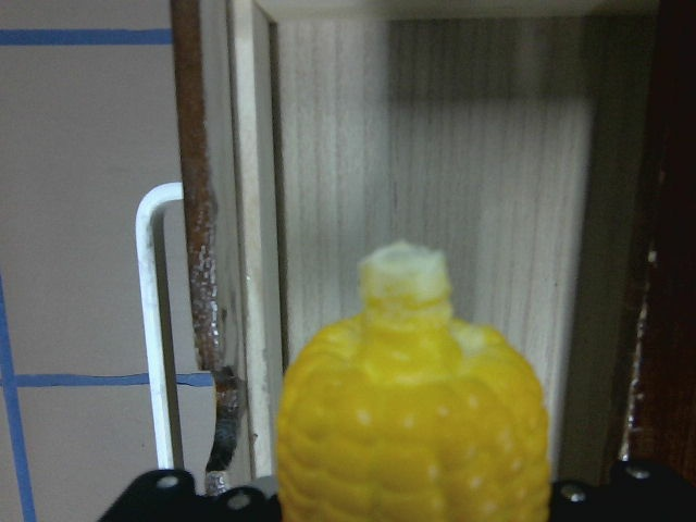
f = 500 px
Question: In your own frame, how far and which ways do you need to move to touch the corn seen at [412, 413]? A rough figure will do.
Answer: Right by 0 mm, up by 35 mm and back by 59 mm.

